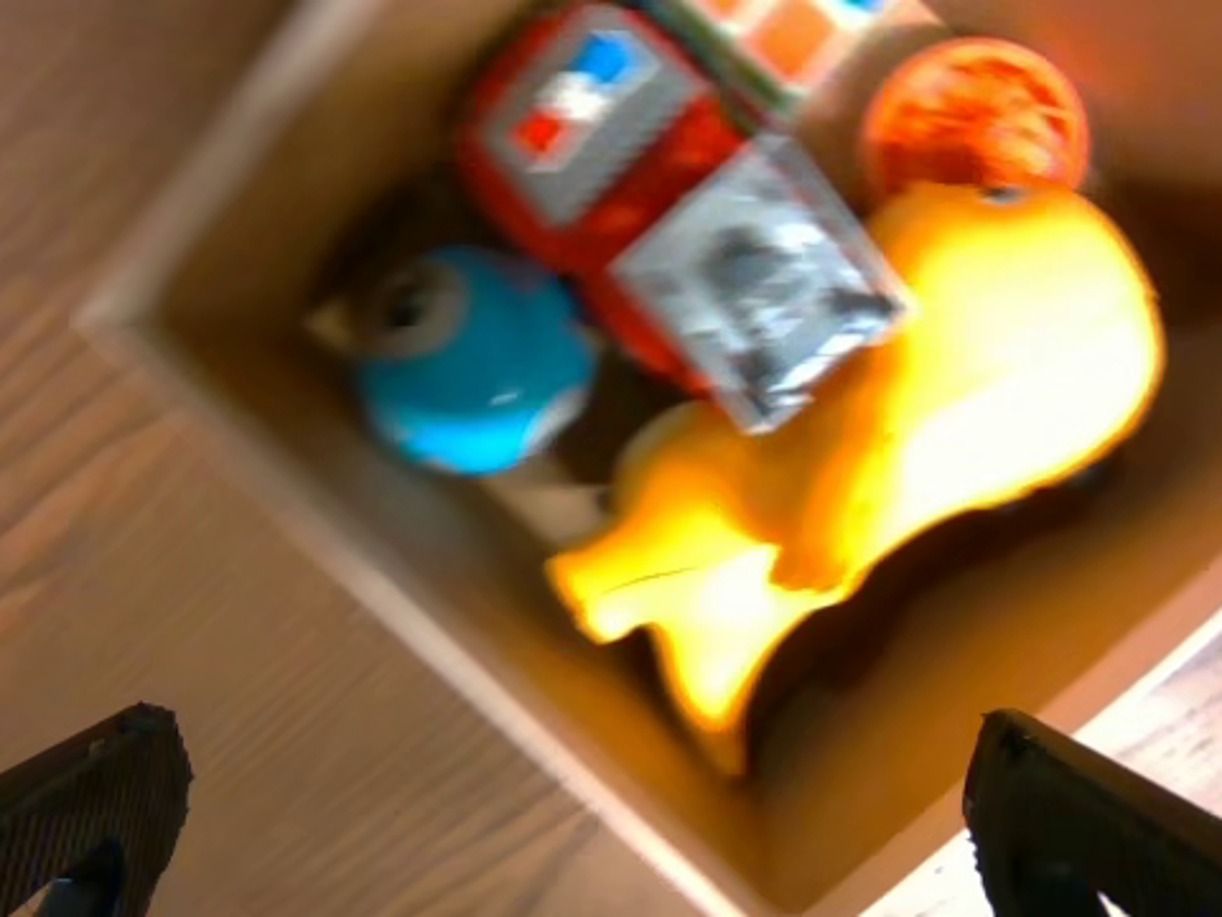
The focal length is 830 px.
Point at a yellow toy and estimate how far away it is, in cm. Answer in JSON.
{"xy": [978, 408], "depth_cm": 15.9}
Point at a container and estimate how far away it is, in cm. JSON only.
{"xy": [1047, 627], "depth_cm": 17.1}
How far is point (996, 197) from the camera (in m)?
0.17
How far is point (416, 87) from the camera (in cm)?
18.8
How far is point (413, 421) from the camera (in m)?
0.20
